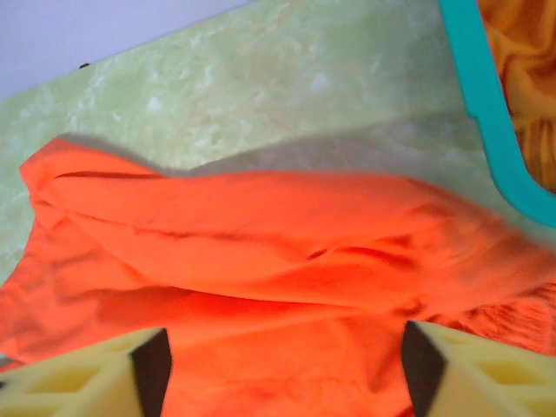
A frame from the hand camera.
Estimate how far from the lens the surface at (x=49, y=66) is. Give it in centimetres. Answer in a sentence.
The surface at (x=49, y=66) has a depth from the camera of 41.1 centimetres.
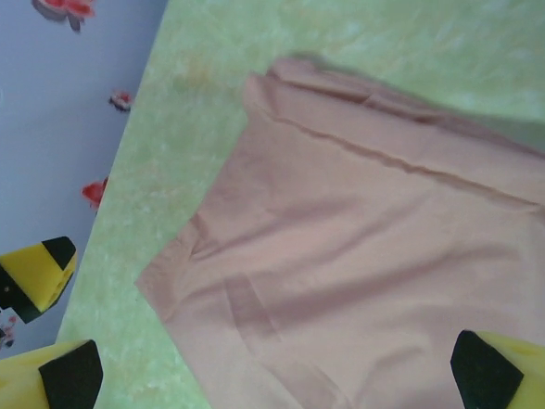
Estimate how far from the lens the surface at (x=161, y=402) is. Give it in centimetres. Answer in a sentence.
The surface at (x=161, y=402) has a depth from the camera of 41.1 centimetres.
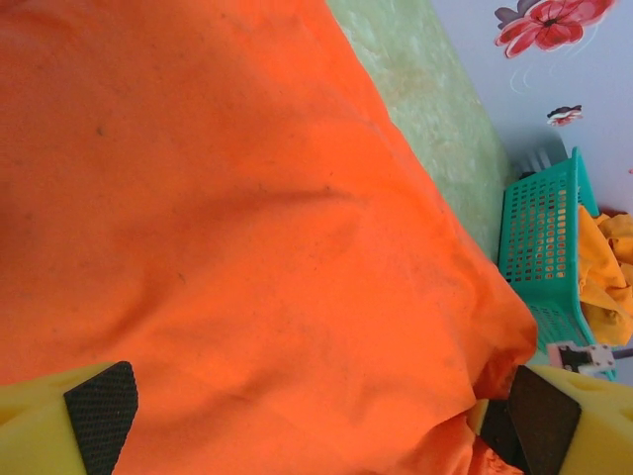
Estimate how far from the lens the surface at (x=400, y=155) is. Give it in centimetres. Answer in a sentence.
The surface at (x=400, y=155) has a depth from the camera of 32.5 centimetres.
